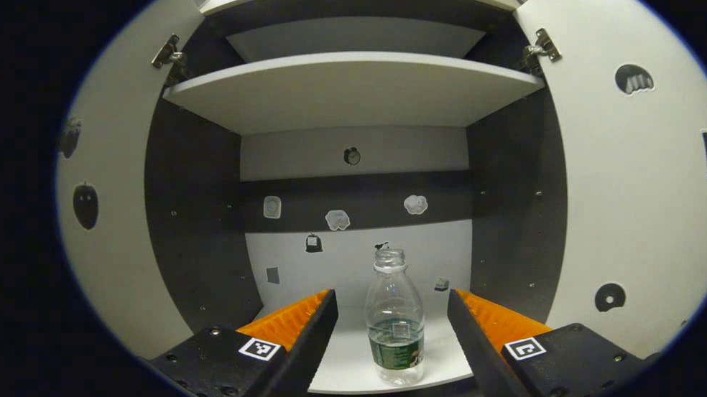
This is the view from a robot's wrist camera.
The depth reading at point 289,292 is 453 millimeters.
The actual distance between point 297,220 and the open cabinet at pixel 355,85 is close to 302 millimeters.
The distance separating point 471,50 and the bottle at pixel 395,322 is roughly 541 millimeters.
